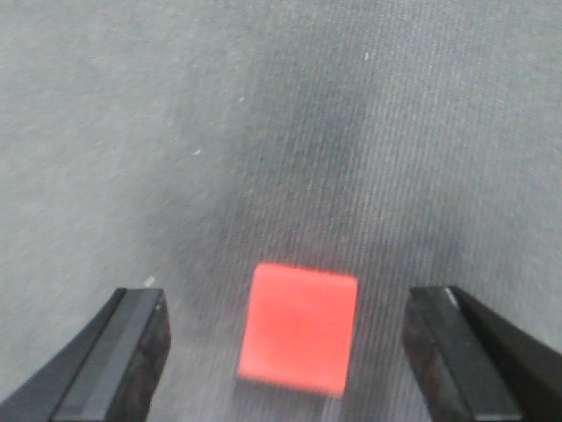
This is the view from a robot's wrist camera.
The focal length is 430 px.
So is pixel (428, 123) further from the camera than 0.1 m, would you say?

Yes

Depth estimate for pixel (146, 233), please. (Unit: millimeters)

The depth is 187 mm.

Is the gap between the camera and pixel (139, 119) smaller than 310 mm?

Yes

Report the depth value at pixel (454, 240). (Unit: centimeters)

It's roughly 17.4 cm from the lens.

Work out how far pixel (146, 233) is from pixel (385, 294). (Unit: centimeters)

It's about 10.2 cm.

